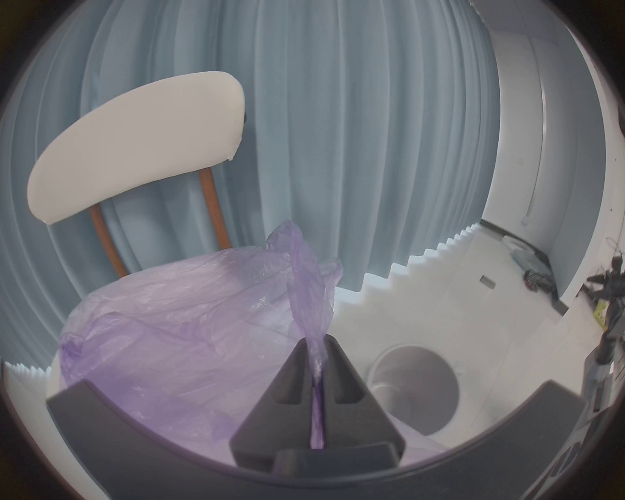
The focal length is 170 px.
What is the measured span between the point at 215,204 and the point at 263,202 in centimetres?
10.5

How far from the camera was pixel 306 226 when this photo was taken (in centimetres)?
51.5

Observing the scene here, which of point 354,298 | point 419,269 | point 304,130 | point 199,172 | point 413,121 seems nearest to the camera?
point 199,172

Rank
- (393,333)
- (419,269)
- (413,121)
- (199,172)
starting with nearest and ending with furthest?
(199,172) → (413,121) → (393,333) → (419,269)

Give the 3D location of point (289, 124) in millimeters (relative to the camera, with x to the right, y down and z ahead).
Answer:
(-59, -329, 374)

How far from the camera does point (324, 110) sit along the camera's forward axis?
340 mm

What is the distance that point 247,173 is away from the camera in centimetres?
33.4

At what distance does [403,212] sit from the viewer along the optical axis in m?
0.65

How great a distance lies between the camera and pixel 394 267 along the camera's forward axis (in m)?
1.00

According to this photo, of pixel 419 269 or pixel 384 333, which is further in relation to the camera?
pixel 419 269

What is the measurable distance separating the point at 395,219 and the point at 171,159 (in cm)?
74.7

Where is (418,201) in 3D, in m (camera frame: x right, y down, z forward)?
(0.515, -0.237, 0.717)

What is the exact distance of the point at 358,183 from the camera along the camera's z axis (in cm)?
52.2

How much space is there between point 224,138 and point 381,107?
1.535 ft

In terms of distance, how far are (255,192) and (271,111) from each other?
0.19 m

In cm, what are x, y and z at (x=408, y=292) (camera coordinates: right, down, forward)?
(52.0, 22.7, 82.1)

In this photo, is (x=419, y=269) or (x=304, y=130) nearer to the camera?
(x=304, y=130)

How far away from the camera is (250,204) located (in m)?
0.37

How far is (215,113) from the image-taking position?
15.9 centimetres

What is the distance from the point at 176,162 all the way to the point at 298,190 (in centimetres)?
31.5

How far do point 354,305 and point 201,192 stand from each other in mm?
738

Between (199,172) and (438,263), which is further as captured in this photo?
(438,263)

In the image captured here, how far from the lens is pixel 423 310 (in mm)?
713
